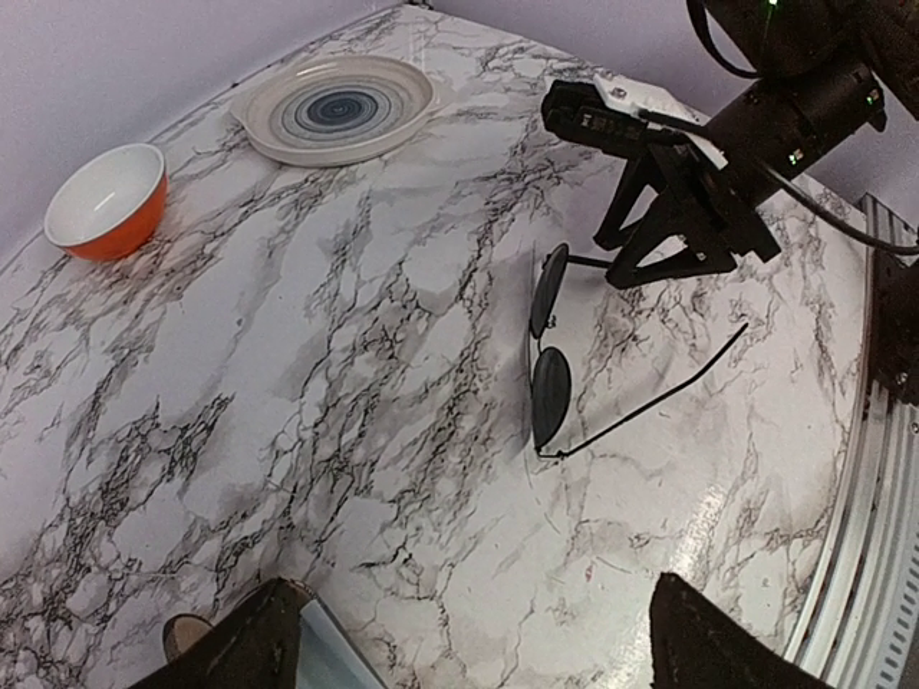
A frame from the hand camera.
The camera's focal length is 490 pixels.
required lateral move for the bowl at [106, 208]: Left
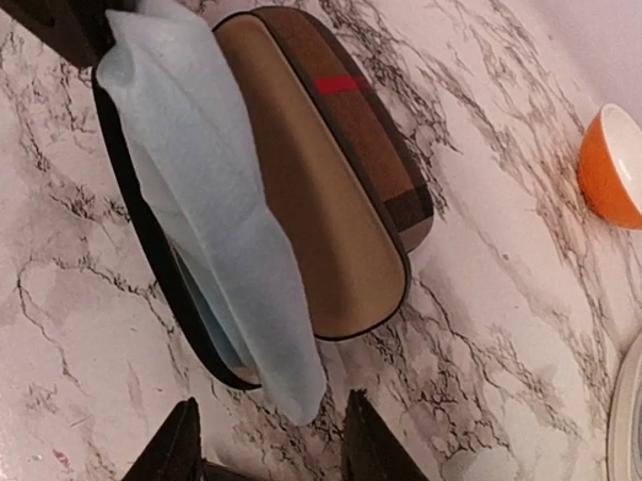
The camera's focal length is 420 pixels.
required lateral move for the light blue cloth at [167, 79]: Left
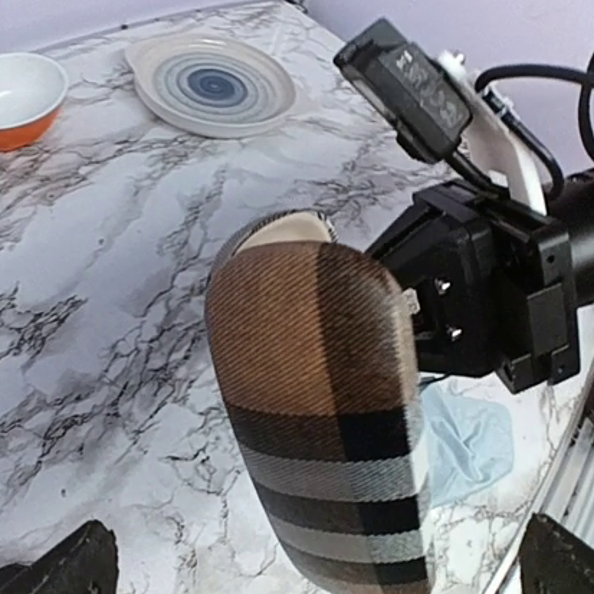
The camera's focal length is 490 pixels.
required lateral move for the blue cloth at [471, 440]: Right
